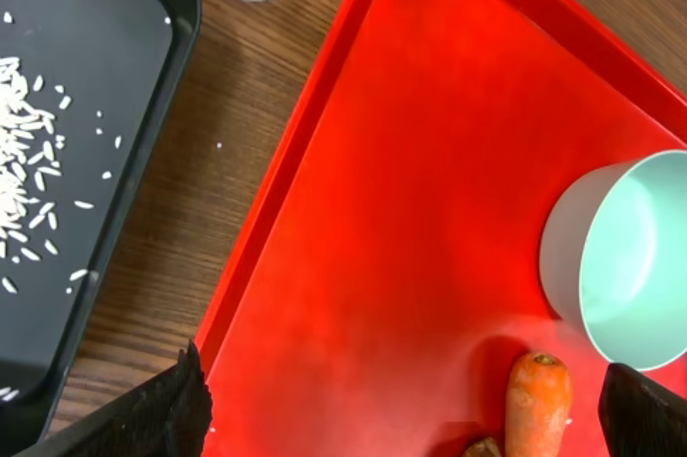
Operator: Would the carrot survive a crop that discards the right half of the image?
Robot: no
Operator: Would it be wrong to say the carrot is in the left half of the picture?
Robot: yes
